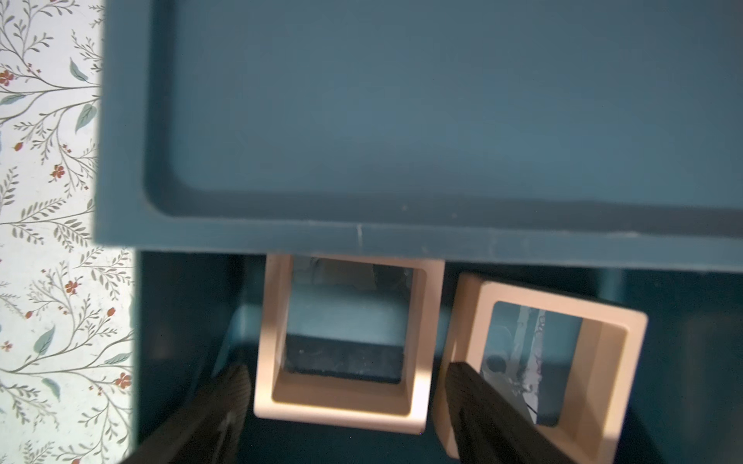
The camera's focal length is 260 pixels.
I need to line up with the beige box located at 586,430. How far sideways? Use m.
0.100m to the right
